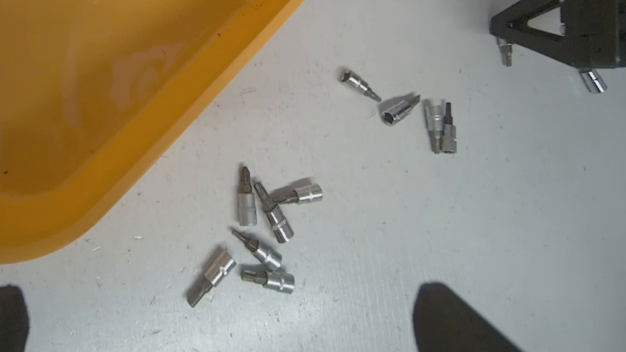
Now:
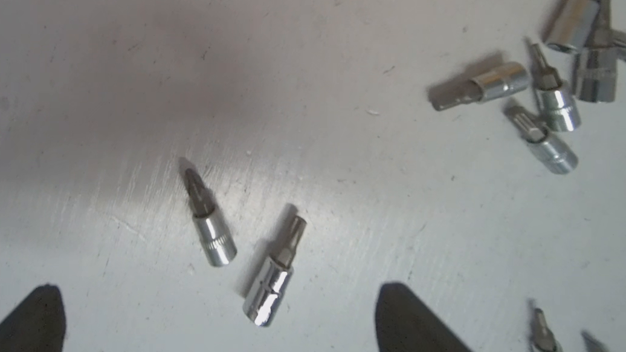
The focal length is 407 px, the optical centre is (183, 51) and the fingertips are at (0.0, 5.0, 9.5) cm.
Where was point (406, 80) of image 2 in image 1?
[167, 298]
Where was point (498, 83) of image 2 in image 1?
[217, 271]
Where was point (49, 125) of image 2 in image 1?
out of view
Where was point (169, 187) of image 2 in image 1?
out of view
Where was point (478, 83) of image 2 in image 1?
[207, 277]
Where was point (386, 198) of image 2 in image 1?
out of view
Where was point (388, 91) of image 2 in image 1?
[159, 312]
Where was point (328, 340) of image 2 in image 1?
out of view
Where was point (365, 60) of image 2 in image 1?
[135, 303]
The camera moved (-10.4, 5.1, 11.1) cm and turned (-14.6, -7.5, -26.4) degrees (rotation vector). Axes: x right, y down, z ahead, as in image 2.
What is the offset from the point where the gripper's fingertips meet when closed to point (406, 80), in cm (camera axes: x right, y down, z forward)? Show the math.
Same point in image 1: (167, 298)
Lens distortion: small
With the camera's turn undone = (167, 298) rotated by (14.6, 7.5, 26.4) degrees = (144, 157)
Disparity in x = 144 - 406 = -262 px
Pixels from centre = 144 - 183 = -39 px
Depth = (focal length * move right - pixels from centre * move ahead) / disparity = (407 * (-10.4) - (-39) * 11.1) / (-262) = (-4232.8 - (-432.9)) / (-262) = -3799.9 / (-262) = 14.5 cm
Right of the camera = (x - centre x) * depth / focal length = (406 - 183) * 14.5 / 407 = 7.9 cm
Down from the camera = (y - centre y) * depth / focal length = (80 - 51) * 14.5 / 407 = 1.0 cm
From the fingertips = (right, down, depth) - fingertips = (7.9, 1.0, 14.5) - (0.0, 5.0, 9.5) = (7.9, -4.0, 5.0) cm
Would the fingertips close on that exact spot? no
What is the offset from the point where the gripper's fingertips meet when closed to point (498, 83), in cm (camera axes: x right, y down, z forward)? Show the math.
Same point in image 1: (217, 271)
Lens distortion: small
With the camera's turn undone = (217, 271) rotated by (14.6, 7.5, 26.4) degrees = (193, 159)
Disparity in x = 193 - 498 = -305 px
Pixels from centre = 193 - 183 = 10 px
Depth = (focal length * move right - pixels from centre * move ahead) / disparity = (407 * (-10.4) - 10 * 11.1) / (-305) = (-4232.8 - 111) / (-305) = -4343.8 / (-305) = 14.2 cm
Right of the camera = (x - centre x) * depth / focal length = (498 - 183) * 14.2 / 407 = 11.0 cm
Down from the camera = (y - centre y) * depth / focal length = (83 - 51) * 14.2 / 407 = 1.1 cm
From the fingertips = (right, down, depth) - fingertips = (11.0, 1.1, 14.2) - (0.0, 5.0, 9.5) = (11.0, -3.9, 4.7) cm
Would the fingertips close on that exact spot? no
